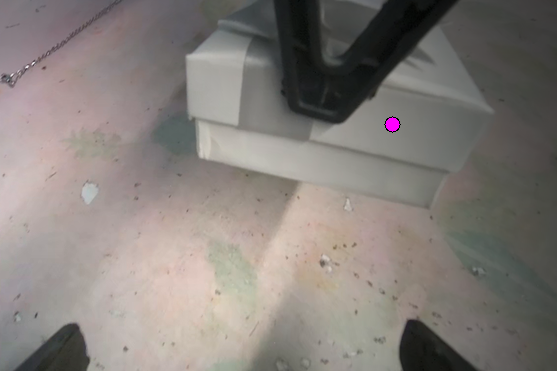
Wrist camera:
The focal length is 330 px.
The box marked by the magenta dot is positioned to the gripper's right.
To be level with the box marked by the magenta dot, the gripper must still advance 1.8cm.
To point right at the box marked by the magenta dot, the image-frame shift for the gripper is up.
